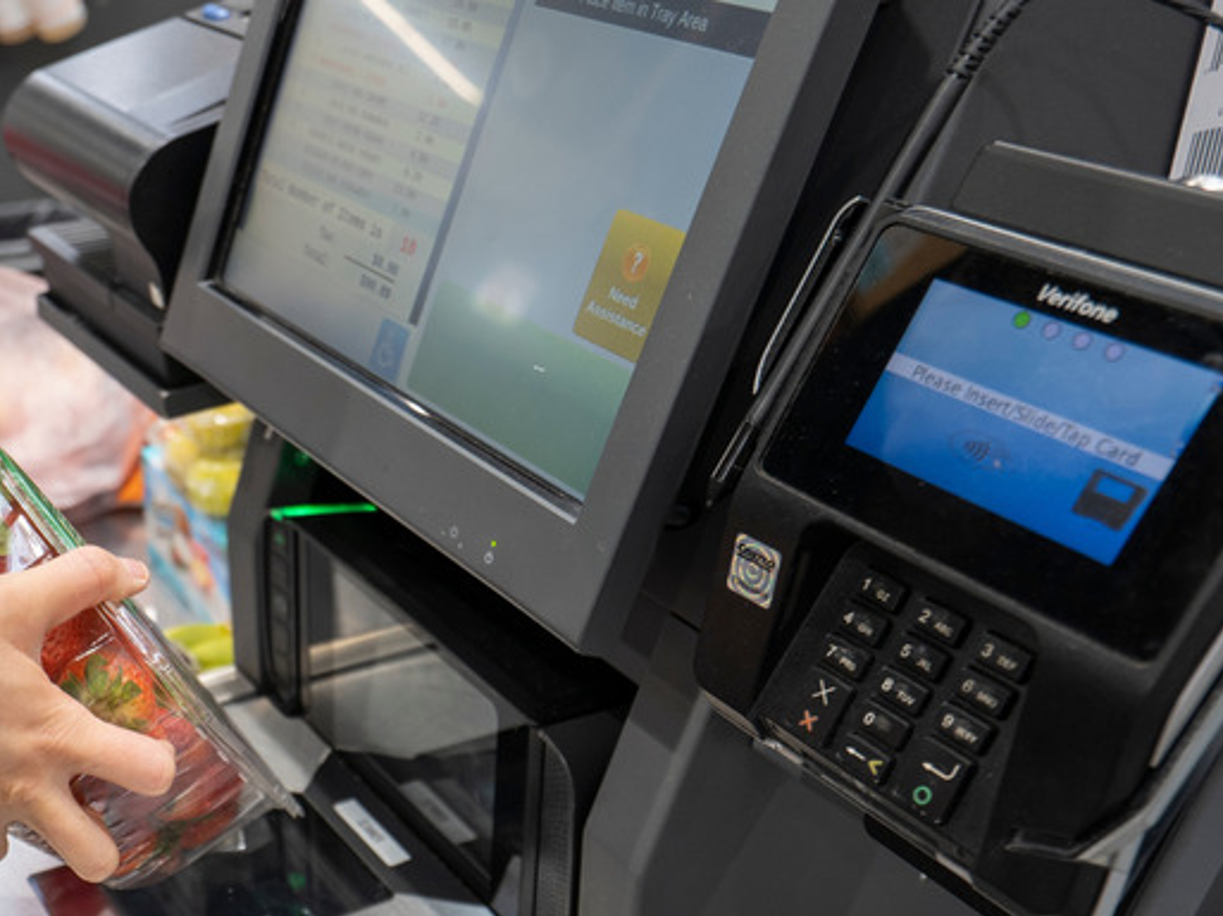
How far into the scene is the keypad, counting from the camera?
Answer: ~61.8 cm
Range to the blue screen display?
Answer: ~61.1 cm
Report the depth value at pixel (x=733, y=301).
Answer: ~67.3 cm
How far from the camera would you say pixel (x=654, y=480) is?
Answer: ~68.9 cm
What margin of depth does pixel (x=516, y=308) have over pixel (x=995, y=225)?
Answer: ~14.2 cm
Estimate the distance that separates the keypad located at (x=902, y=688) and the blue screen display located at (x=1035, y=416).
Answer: ~8.7 cm
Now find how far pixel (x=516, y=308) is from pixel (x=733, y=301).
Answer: ~11.4 cm
